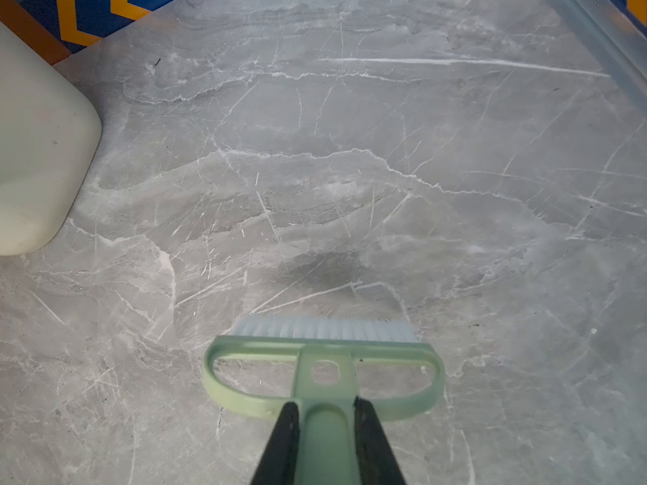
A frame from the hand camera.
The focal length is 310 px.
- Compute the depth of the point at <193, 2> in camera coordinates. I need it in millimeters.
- 383 mm
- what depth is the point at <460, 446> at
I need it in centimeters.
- 17.7 cm
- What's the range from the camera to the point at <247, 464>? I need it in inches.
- 8.1 in
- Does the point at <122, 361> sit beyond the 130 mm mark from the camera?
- yes
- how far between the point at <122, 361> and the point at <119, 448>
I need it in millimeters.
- 58 mm
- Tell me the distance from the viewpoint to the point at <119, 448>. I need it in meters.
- 0.231 m
